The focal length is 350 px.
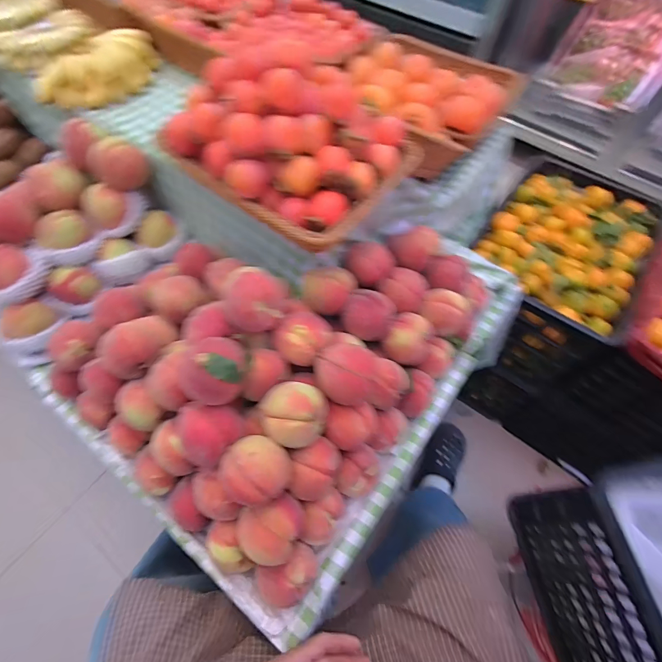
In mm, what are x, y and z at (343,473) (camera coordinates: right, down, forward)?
(16, 185, 458)

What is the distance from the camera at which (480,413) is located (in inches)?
43.13

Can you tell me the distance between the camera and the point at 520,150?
1.404 m

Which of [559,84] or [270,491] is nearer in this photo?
[270,491]

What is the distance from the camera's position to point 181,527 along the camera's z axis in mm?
463

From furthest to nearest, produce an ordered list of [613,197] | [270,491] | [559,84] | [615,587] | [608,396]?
1. [559,84]
2. [613,197]
3. [608,396]
4. [615,587]
5. [270,491]

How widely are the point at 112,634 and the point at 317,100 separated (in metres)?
0.729

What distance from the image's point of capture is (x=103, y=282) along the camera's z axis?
0.635 m

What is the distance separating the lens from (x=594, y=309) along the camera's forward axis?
728 millimetres

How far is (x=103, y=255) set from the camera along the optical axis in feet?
2.058

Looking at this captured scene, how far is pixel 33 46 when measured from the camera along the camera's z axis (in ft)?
2.090

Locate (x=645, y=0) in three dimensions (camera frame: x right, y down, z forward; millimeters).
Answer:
(1157, -1217, 1297)

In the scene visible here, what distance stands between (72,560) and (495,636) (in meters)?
1.172

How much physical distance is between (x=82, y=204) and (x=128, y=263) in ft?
0.380

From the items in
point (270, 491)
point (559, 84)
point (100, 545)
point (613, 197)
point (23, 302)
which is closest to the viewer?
point (270, 491)

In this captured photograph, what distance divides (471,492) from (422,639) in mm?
787

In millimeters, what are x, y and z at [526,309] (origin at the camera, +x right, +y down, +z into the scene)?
(406, -44, 730)

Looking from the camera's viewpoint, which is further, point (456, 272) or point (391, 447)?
point (456, 272)

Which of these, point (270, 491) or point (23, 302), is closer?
point (270, 491)

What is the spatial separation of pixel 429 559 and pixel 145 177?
2.550ft

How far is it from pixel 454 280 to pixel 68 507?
1246 millimetres

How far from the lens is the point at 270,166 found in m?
0.440

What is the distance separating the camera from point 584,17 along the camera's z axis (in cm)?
136.6
